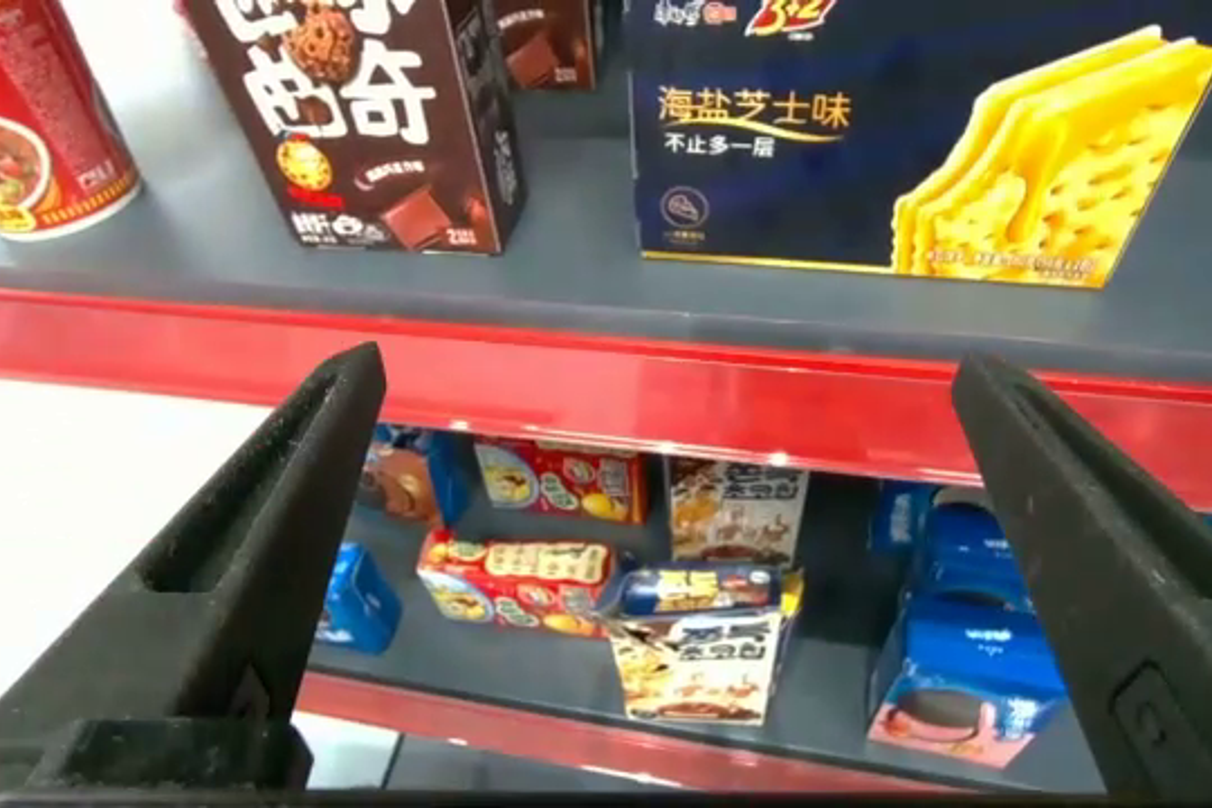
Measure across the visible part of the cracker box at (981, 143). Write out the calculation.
True size ≈ 15.4 cm
Edge pixels: (636, 143), (1174, 143)
Size in the image = 1174 - 636 = 538 px
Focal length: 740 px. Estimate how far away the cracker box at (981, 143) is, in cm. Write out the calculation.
Depth = focal length · true size / size in the image = 740 · 15.4 / 538 = 21.2 cm
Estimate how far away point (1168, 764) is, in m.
0.075
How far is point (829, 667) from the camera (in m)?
0.553
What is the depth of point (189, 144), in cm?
37.0
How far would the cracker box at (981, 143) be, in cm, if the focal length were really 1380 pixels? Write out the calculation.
Depth = focal length · true size / size in the image = 1380 · 15.4 / 538 = 39.5 cm
